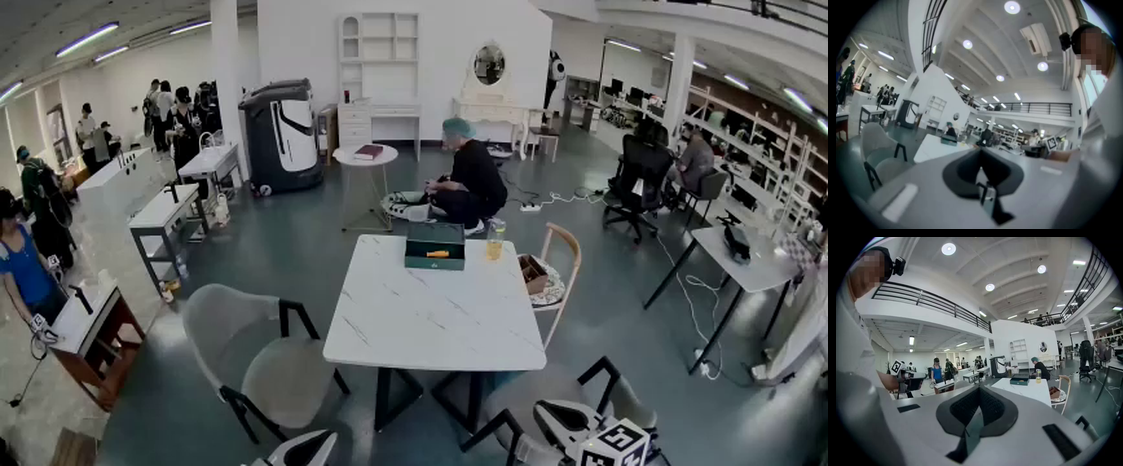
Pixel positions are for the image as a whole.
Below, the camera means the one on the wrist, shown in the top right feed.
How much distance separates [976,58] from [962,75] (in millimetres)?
3011

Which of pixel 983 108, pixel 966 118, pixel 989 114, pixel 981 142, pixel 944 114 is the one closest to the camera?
pixel 981 142

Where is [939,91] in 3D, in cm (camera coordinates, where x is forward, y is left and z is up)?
(350.2, 241.6, 138.6)

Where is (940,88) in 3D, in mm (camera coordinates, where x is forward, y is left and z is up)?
(3543, 2367, 1565)

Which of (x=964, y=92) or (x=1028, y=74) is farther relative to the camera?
(x=964, y=92)

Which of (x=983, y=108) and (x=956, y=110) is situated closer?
(x=956, y=110)

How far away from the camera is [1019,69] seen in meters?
4.275

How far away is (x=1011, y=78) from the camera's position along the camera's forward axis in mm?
5428

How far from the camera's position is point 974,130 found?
8.335 metres

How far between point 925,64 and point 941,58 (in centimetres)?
229.1

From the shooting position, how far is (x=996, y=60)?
4483 mm

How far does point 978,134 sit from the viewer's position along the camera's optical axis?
8.727 m

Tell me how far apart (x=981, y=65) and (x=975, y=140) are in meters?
6.648

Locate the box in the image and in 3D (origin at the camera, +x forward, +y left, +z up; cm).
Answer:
(949, 140), at (94.7, 47.1, -39.0)

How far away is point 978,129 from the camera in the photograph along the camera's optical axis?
8.716m

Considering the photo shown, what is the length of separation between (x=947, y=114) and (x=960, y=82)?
20.180ft

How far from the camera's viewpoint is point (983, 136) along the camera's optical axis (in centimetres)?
306.6

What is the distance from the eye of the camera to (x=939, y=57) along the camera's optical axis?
12.308 ft
